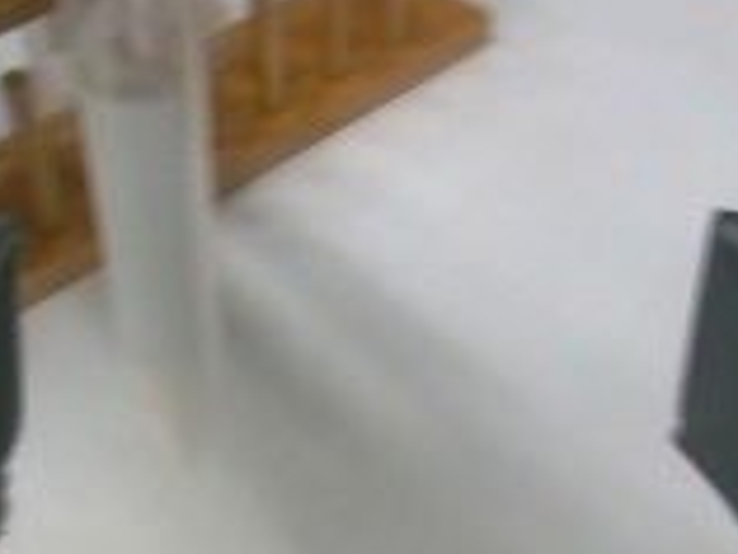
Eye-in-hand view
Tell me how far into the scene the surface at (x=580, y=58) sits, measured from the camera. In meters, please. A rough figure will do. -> 0.41 m
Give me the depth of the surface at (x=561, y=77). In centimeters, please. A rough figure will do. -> 40 cm
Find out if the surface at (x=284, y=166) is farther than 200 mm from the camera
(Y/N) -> Y
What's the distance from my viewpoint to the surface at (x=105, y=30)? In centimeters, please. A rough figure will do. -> 12 cm
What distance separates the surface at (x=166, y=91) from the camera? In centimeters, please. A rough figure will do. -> 12 cm
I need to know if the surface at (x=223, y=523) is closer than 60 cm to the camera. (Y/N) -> Y
